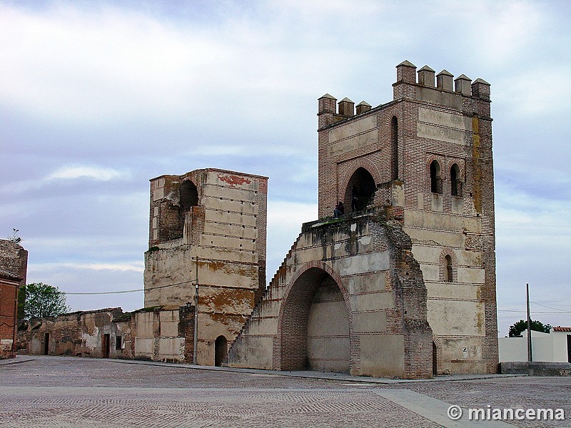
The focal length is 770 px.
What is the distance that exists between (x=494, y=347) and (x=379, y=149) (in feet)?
26.9

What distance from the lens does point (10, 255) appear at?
47938 mm

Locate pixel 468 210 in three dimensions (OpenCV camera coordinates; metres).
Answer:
(6.61, -0.12, 27.72)

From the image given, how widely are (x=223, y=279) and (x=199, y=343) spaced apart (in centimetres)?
358

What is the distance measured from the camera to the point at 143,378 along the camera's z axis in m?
23.9

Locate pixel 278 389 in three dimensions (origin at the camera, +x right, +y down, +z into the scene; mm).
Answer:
(-167, 4326, 18953)

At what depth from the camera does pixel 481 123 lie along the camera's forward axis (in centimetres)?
2875

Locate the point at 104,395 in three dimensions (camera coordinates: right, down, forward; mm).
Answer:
(-3764, 3779, 15969)

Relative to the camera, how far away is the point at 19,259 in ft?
159

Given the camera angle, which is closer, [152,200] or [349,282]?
[349,282]

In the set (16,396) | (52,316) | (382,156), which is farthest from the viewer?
(52,316)

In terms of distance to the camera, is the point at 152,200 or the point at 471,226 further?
the point at 152,200

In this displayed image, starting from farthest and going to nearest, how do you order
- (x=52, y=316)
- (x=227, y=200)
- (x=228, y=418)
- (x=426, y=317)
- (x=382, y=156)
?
1. (x=52, y=316)
2. (x=227, y=200)
3. (x=382, y=156)
4. (x=426, y=317)
5. (x=228, y=418)

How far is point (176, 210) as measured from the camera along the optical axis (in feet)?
133

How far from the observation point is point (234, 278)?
1529 inches

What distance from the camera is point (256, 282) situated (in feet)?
131

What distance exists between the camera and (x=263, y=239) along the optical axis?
4044 cm

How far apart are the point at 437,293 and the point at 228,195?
15.8m

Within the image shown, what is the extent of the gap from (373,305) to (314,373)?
3.73 m

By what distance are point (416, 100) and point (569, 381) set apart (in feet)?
35.2

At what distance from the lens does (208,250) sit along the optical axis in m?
38.0

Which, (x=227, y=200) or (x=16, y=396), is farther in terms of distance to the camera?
(x=227, y=200)

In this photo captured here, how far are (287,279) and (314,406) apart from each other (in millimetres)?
14539
